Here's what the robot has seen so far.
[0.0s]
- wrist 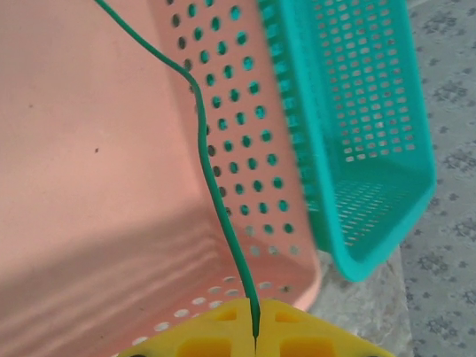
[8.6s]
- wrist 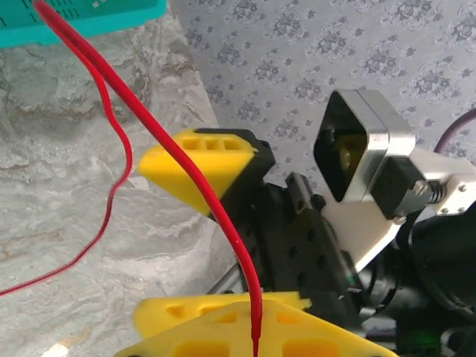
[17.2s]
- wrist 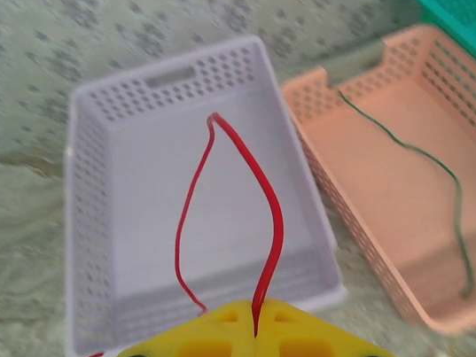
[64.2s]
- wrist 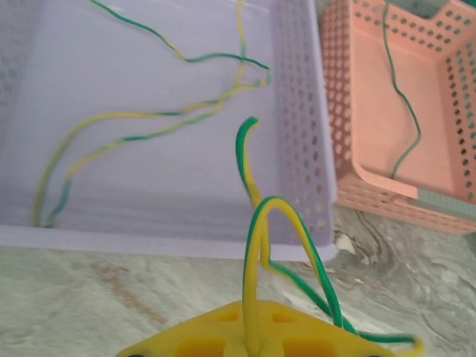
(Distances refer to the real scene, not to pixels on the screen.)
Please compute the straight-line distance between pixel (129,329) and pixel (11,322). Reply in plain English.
The distance separating pixel (129,329) and pixel (11,322) is roughly 0.078 m.
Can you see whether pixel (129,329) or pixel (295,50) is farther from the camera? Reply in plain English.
Of pixel (129,329) and pixel (295,50), the one sitting further away is pixel (295,50).
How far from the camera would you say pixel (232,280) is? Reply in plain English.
In camera coordinates, pixel (232,280) has a depth of 0.293 m.
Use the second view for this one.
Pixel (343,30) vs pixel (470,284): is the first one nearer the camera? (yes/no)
No
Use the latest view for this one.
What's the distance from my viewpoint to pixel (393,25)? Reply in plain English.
From the lens, pixel (393,25) is about 0.461 m away.
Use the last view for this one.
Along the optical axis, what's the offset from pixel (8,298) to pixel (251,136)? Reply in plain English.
The depth offset of pixel (251,136) relative to pixel (8,298) is 0.112 m.
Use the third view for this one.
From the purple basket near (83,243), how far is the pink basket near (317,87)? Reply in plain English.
The real-world distance between the purple basket near (83,243) and the pink basket near (317,87) is approximately 0.317 m.
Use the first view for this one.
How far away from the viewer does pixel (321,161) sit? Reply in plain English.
Pixel (321,161) is at a depth of 0.190 m.
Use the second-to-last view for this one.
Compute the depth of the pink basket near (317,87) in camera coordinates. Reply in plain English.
The image puts the pink basket near (317,87) at a depth of 0.415 m.
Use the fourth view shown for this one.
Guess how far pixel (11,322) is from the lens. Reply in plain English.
Looking through the camera, pixel (11,322) is about 0.237 m away.
